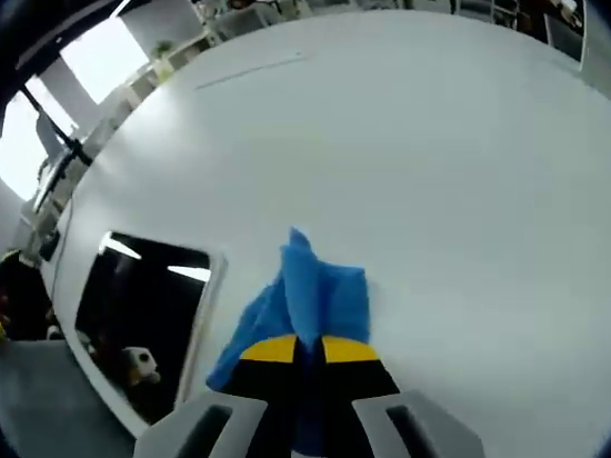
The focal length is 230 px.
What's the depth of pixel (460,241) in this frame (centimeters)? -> 12.4 cm
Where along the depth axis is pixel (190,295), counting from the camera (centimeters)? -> 15.1 cm
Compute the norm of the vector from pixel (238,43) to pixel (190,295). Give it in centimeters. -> 88.3 cm
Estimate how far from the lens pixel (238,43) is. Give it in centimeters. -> 63.1 cm
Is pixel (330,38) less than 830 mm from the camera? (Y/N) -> Y
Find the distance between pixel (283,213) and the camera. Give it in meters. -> 0.170 m
